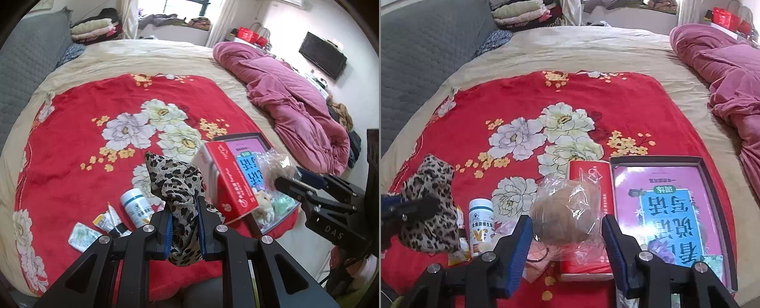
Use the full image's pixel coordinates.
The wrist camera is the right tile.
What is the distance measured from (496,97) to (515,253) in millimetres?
647

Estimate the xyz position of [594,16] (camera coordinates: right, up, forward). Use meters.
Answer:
(0.352, 1.983, 2.239)

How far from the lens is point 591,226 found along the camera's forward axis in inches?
4.21

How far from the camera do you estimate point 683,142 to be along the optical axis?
0.442 meters

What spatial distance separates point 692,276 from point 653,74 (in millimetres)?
834

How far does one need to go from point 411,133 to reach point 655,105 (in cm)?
90.4

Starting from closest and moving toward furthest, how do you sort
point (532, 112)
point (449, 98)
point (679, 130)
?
1. point (679, 130)
2. point (532, 112)
3. point (449, 98)

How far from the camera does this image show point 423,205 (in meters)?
0.127

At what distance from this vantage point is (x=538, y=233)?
0.116 metres

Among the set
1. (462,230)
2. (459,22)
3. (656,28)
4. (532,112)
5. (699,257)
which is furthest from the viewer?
(656,28)

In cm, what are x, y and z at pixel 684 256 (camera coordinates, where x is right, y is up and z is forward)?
(20.1, -17.4, 25.6)

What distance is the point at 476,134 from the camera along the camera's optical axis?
0.509 m

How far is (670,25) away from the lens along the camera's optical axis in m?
2.168

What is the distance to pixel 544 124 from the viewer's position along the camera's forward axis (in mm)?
513

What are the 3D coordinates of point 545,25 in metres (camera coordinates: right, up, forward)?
(-0.240, 1.262, 1.567)

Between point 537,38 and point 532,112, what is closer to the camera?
point 532,112

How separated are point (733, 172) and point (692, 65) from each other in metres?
0.674

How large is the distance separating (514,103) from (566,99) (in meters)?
0.170

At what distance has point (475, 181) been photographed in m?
0.394

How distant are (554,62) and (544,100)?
0.360 m

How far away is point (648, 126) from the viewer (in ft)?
1.606

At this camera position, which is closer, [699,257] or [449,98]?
[699,257]

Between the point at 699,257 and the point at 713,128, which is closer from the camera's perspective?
the point at 699,257
